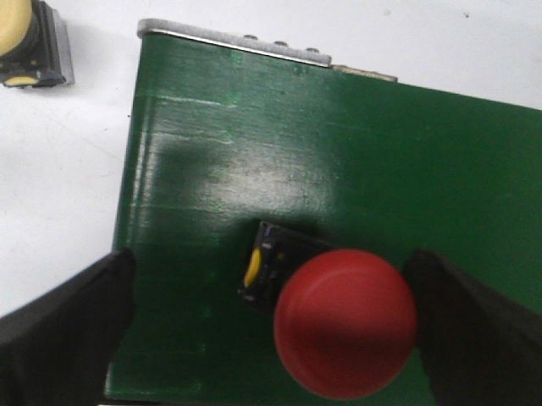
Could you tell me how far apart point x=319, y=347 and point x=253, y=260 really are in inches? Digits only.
2.2
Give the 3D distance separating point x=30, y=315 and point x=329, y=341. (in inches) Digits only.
2.8
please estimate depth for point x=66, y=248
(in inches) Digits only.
9.0
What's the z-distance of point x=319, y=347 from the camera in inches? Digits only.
4.3
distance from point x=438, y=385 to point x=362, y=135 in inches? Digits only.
4.3
